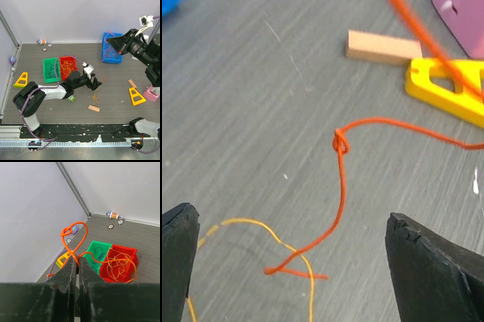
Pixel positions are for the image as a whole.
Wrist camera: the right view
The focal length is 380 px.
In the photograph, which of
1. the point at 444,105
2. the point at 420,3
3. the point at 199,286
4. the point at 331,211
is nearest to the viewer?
the point at 199,286

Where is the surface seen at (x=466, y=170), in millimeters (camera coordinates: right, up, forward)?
(125, -9, 342)

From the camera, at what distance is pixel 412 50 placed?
390 millimetres

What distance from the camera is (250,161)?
0.30 m

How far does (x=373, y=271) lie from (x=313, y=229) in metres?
0.05

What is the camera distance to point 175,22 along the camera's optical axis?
36.5 cm

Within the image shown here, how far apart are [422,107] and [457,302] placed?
0.999ft

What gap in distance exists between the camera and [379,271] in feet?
0.91

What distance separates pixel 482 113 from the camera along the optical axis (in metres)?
0.36

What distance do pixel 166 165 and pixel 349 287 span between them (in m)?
0.16

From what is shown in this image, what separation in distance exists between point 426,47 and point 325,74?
126mm

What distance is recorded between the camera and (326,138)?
329mm

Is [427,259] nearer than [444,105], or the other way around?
[427,259]

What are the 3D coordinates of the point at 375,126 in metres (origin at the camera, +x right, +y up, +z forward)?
(0.046, 0.030, 0.347)

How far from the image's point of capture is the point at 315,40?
391 millimetres

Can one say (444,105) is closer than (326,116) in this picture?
No

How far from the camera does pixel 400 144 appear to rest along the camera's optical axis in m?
0.34

